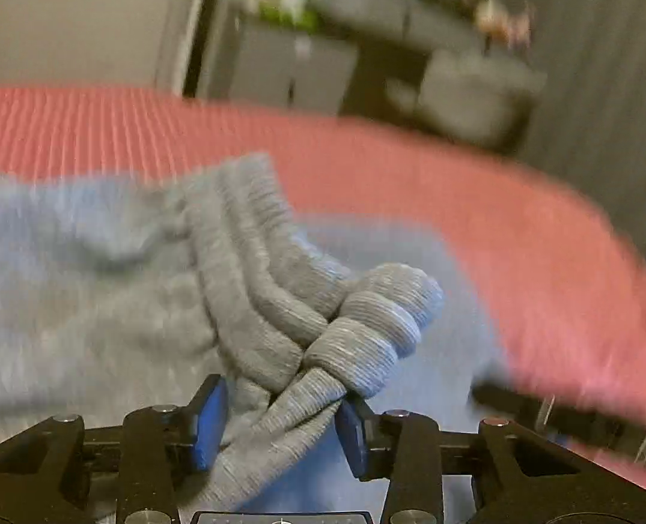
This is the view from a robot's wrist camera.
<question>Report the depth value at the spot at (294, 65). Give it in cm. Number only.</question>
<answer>131.8</answer>
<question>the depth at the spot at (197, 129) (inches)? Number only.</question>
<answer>18.9</answer>
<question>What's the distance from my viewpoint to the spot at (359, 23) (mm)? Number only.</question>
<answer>1320</answer>
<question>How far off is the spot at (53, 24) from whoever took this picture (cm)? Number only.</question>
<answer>131.7</answer>
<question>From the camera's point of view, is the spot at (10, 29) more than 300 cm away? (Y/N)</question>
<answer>N</answer>
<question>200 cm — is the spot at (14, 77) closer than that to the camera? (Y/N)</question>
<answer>Y</answer>
